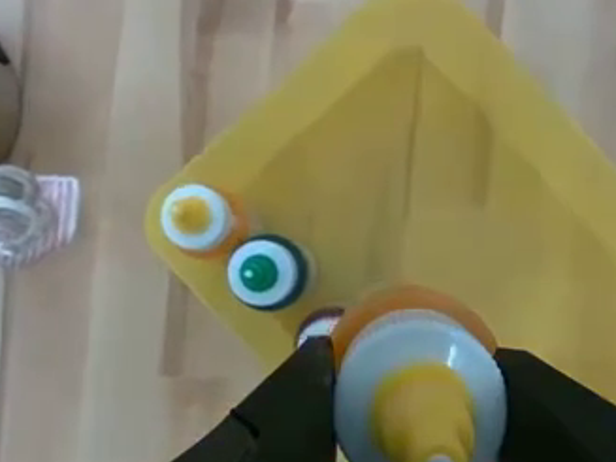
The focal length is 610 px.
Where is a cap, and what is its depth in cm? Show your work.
Pixel: (424, 429)
Endpoints: (373, 428), (473, 428)
Size in the image = 473 − 373 = 100 px
Actual size ≈ 1.4 cm
Depth = focal length × actual size ÷ size in the image = 610 × 1.4 ÷ 100 = 8.5 cm
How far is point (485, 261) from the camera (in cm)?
34.9
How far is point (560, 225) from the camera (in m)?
0.350
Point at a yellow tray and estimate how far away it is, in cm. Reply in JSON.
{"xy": [411, 161], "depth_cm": 35.0}
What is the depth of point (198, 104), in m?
0.351
